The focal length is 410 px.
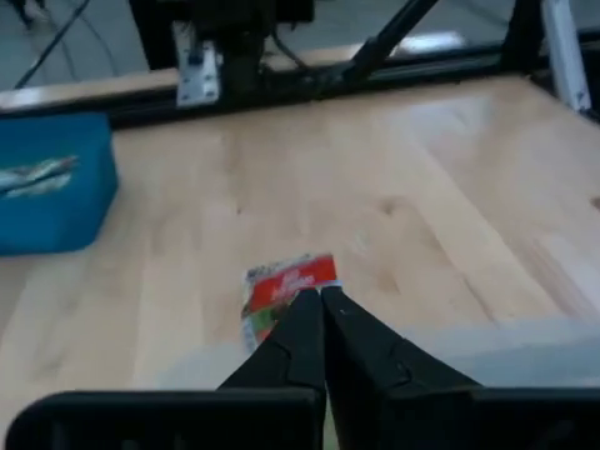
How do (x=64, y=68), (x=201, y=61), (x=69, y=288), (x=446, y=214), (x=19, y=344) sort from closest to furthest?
(x=19, y=344), (x=69, y=288), (x=446, y=214), (x=201, y=61), (x=64, y=68)

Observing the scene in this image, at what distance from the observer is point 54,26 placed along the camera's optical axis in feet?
12.162

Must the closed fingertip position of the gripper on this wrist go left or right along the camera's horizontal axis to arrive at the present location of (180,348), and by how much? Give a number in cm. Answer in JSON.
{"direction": "left", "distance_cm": 8.3}

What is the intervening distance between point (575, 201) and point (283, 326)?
36.5cm

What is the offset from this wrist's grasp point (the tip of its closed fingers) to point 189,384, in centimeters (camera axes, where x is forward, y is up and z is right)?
(13.4, -7.8, -7.2)

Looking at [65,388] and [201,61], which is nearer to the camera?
[65,388]

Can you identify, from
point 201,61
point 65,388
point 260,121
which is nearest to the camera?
point 65,388

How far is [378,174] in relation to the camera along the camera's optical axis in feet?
1.299

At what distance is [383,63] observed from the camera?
0.545m

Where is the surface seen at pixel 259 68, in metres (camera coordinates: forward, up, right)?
(0.498, 0.194, -0.051)

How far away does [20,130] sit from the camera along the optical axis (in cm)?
37.1

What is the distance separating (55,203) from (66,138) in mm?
110

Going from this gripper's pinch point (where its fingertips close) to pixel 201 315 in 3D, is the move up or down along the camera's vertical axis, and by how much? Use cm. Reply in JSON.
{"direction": "down", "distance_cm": 4.4}

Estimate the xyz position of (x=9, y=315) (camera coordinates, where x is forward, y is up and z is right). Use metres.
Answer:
(0.286, -0.067, -0.216)

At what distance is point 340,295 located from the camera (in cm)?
10.1

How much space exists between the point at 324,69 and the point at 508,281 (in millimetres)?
360

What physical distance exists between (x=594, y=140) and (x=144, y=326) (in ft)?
1.509

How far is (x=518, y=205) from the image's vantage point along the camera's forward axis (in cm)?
35.4

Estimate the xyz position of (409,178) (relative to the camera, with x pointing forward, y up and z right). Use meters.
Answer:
(0.390, 0.044, 0.103)

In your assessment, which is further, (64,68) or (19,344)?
(64,68)

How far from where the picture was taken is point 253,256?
321 mm

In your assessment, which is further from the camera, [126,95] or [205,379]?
[126,95]

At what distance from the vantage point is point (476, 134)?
1.450ft

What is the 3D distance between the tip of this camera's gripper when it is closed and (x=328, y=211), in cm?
25.1

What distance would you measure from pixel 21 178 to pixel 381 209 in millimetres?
319

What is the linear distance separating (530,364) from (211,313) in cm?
20.5

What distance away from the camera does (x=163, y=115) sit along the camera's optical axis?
48.8 centimetres
